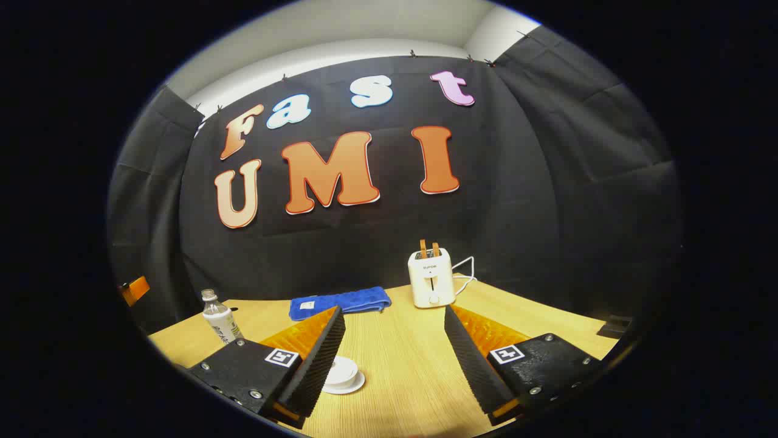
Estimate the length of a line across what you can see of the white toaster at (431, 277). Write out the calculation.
Physical size ≈ 12.3 cm
Endpoints: (410, 281), (452, 275)
Size in the image = sqrt((452 - 410)^2 + (281 - 275)^2) = 42 px
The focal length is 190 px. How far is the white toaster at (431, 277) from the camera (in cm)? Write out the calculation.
Distance = focal length * physical size / size in the image = 190 * 12.3 / 42 = 55.6 cm
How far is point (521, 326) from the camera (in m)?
0.28
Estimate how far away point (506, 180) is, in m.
0.77
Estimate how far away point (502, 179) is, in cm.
77.6
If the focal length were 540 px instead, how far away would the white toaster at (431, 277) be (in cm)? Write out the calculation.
Distance = focal length * physical size / size in the image = 540 * 12.3 / 42 = 158.1 cm
